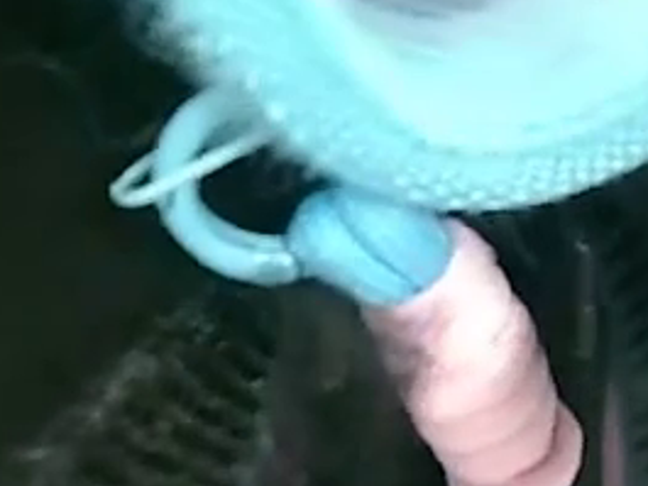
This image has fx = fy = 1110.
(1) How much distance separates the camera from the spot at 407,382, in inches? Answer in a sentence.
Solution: The distance between the lens and the spot at 407,382 is 4.4 inches.
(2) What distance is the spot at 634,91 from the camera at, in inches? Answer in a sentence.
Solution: From the lens, the spot at 634,91 is about 3.8 inches away.
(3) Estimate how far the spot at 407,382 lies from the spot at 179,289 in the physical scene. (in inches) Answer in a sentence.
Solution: The distance of the spot at 179,289 from the spot at 407,382 is about 1.1 inches.
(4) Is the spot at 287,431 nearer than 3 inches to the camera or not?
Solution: No
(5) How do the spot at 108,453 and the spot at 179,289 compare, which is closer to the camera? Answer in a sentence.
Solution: When the spot at 108,453 and the spot at 179,289 are compared by distance to the camera, the closer is the spot at 108,453.
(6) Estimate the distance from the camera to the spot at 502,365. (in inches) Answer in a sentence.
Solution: The camera is separated from the spot at 502,365 by 4.2 inches.
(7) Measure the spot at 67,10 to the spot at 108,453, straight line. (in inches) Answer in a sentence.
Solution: A straight line from the spot at 67,10 to the spot at 108,453 would be 1.7 inches long.
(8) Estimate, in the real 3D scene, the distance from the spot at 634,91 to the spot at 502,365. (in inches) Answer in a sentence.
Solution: distance from the spot at 634,91 to the spot at 502,365 is roughly 1.2 inches
